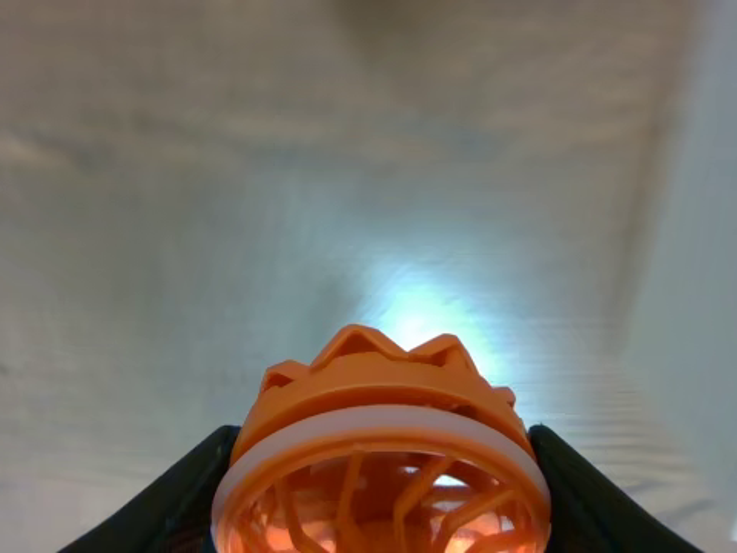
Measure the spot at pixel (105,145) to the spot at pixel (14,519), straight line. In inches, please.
9.5 in.
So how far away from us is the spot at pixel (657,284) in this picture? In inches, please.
8.5 in.
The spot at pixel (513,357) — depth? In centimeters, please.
23.3 cm.
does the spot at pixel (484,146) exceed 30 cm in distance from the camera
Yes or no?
No.
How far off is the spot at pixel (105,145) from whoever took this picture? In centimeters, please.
19.9 cm.
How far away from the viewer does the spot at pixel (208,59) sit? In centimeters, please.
18.4 cm.
